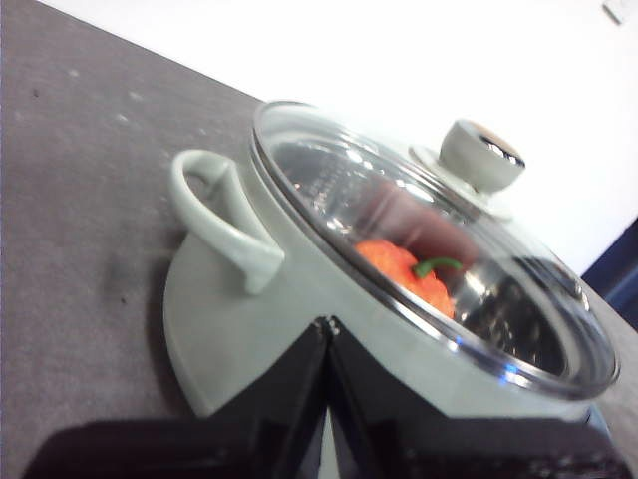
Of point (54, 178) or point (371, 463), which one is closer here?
point (371, 463)

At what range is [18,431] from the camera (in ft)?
0.648

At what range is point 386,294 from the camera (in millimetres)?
172

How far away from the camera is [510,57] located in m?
0.888

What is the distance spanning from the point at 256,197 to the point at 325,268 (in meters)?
0.048

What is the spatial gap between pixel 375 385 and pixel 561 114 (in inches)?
44.11

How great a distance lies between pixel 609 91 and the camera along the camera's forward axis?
1.032 meters

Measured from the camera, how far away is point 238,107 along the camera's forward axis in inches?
27.20

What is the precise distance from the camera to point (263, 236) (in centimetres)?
19.0

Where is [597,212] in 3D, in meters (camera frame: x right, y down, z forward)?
(0.796, -0.082, 1.335)

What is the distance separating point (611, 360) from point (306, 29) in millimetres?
656

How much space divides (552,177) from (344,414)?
1230 mm

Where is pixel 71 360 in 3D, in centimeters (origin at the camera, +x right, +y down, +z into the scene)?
(-13.2, 6.2, 23.5)

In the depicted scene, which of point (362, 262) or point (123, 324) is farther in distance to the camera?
point (123, 324)

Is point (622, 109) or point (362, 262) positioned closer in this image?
point (362, 262)

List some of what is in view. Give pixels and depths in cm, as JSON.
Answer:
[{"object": "pumpkin", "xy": [404, 271], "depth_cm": 28.9}]

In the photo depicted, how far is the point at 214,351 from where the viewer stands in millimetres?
220

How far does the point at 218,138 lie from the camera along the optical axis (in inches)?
22.12
